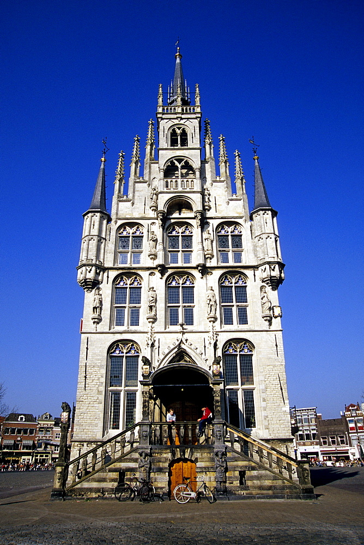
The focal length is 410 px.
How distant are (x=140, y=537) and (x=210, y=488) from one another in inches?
316

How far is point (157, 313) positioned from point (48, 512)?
504 inches

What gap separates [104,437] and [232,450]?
7.95 m

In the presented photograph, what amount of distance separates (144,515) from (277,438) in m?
11.5

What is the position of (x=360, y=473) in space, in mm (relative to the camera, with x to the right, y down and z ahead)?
(14967, 16887, 34656)

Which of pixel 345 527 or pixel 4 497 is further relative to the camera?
pixel 4 497

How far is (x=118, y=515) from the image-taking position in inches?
505

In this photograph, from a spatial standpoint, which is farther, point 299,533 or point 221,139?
point 221,139

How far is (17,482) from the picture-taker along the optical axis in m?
31.4

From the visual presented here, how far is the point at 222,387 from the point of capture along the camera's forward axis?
23.7 meters

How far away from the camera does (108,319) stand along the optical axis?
2522cm

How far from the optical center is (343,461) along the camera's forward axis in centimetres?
6625

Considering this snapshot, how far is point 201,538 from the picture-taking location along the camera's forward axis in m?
9.50

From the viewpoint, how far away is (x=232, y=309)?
2577cm

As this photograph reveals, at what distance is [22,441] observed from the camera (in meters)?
79.9

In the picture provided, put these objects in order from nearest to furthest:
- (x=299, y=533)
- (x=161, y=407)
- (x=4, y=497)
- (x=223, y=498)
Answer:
1. (x=299, y=533)
2. (x=223, y=498)
3. (x=4, y=497)
4. (x=161, y=407)

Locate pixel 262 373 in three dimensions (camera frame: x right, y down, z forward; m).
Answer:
(4.64, 5.79, 23.69)

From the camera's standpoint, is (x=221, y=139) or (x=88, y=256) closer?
(x=88, y=256)

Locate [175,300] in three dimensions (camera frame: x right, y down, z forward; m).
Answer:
(-0.43, 1.77, 26.11)

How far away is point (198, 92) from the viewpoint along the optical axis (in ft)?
109

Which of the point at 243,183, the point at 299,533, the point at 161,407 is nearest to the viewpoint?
the point at 299,533

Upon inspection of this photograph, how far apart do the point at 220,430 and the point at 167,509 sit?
5169mm

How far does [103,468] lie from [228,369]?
9.33 meters
